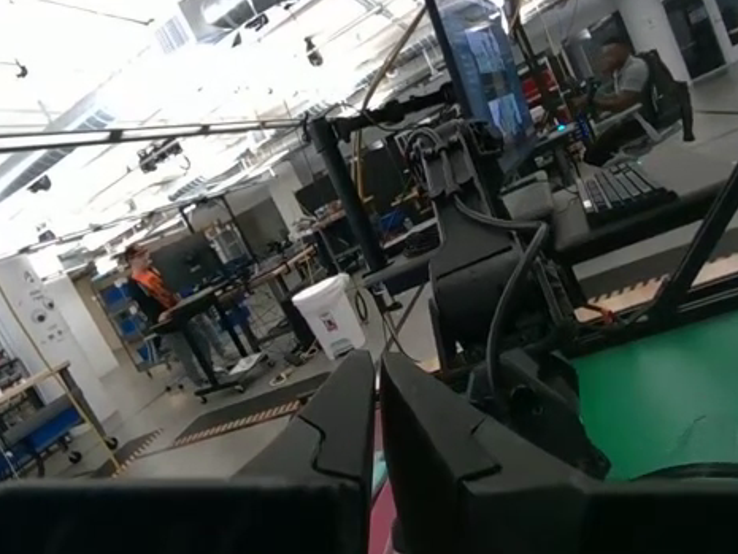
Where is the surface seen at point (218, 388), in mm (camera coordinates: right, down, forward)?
(-1399, 1028, 4651)

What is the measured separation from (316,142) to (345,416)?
1.21 m

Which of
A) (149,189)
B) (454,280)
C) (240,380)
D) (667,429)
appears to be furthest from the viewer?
(149,189)

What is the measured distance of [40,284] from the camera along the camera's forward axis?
4.92 m

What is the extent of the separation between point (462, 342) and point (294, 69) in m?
5.36

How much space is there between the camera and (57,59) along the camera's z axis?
3.56 meters

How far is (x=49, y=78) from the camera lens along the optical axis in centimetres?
365.2

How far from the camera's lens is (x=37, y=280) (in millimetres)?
4908

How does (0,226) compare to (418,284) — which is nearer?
(418,284)

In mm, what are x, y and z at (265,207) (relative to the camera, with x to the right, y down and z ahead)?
(-1105, -740, 5411)

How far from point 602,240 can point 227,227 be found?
4.68 meters

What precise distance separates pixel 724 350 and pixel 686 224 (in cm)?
50.3

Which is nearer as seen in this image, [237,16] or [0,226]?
[237,16]

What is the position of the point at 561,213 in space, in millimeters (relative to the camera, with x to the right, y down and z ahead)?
(443, -147, 1232)

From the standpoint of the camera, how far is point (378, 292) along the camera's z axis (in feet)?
4.16

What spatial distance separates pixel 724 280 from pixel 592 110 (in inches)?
160.99

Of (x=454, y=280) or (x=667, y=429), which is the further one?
(x=667, y=429)

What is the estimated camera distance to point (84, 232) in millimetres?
5175

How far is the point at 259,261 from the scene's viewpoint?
528.5 cm

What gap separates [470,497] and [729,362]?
65.8 cm

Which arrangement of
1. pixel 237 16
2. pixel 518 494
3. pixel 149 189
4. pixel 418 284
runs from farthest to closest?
pixel 149 189 > pixel 237 16 > pixel 418 284 > pixel 518 494

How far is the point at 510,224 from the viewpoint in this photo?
35.1 centimetres

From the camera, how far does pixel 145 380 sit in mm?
5394
